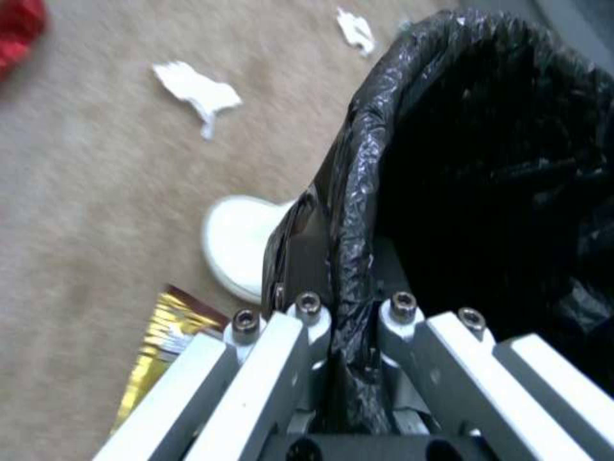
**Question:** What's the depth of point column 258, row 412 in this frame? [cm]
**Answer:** I'd estimate 6.3 cm.

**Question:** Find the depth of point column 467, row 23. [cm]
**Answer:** Close to 13.3 cm.

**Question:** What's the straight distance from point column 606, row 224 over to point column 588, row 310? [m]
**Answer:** 0.039 m or so.

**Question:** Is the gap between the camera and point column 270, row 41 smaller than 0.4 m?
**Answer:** no

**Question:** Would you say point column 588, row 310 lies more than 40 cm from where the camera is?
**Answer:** no

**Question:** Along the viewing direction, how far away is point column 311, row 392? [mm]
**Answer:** Around 90 mm.

